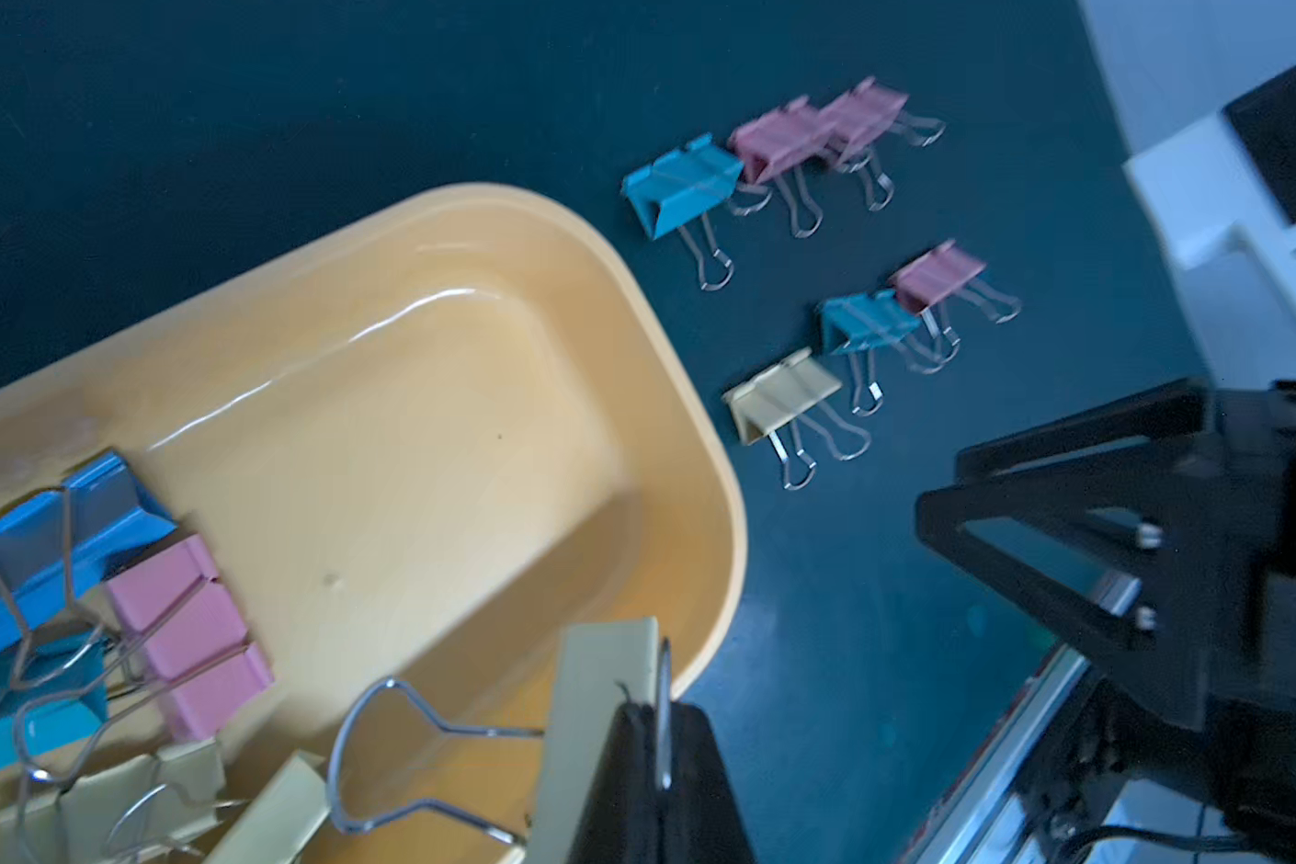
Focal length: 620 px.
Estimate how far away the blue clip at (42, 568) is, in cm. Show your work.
Physical size ≈ 2.9 cm
Edges: (6, 512), (64, 600)
Apparent size = √((64 − 6)² + (600 − 512)²) = 105 px
Depth = focal length × physical size / apparent size = 620 × 2.9 / 105 = 17.1 cm
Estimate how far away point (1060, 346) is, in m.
0.420
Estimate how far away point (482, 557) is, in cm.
23.4
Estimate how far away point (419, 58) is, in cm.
23.5
